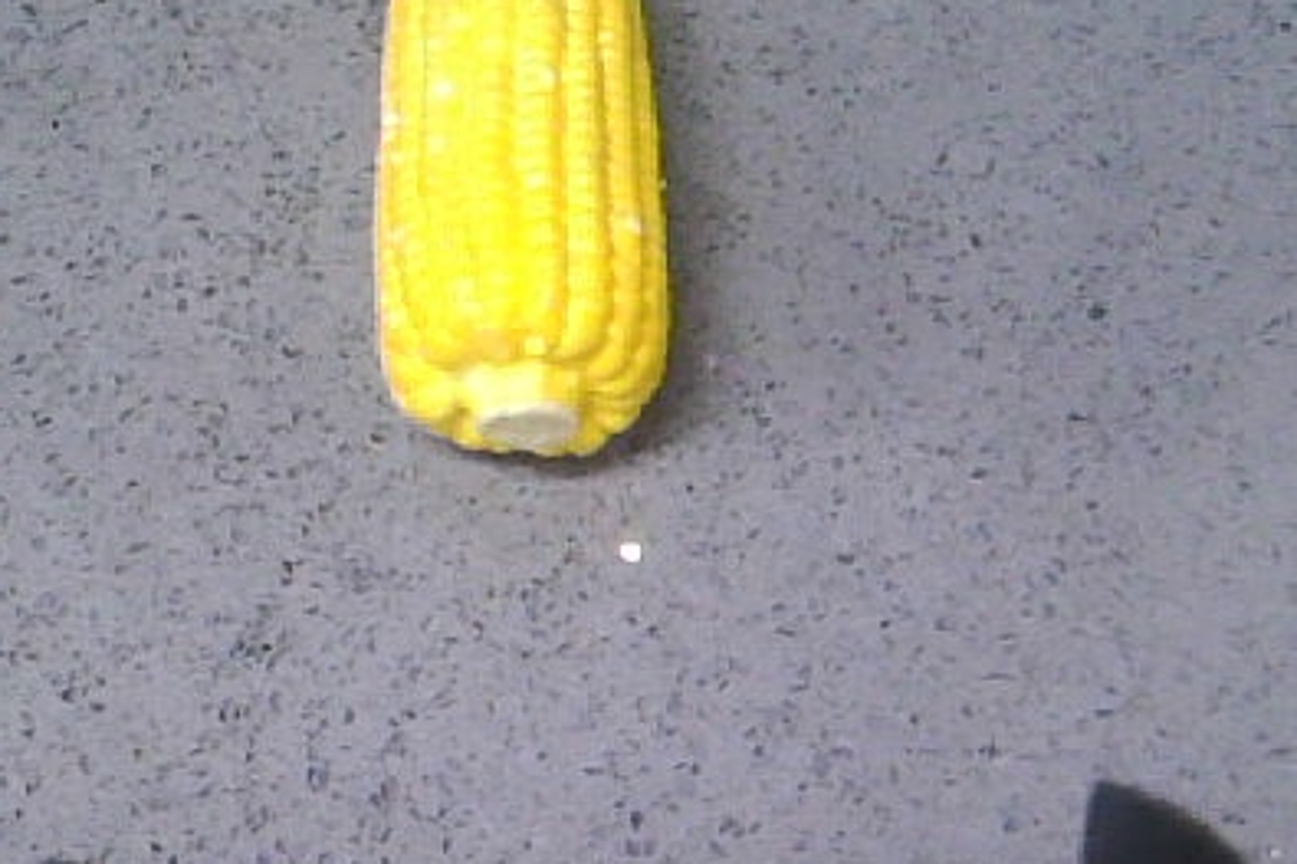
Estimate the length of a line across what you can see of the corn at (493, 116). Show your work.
True size ≈ 4.9 cm
Endpoints: (382, 116), (655, 116)
Size in the image = 655 − 382 = 273 px
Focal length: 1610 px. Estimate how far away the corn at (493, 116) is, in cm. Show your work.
Distance = focal length × true size ÷ size in the image = 1610 × 4.9 ÷ 273 = 28.9 cm
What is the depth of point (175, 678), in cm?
27.5
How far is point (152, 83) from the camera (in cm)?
33.8
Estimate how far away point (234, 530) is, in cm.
28.9
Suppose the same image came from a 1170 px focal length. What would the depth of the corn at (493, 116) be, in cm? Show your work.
Distance = focal length × true size ÷ size in the image = 1170 × 4.9 ÷ 273 = 21.0 cm
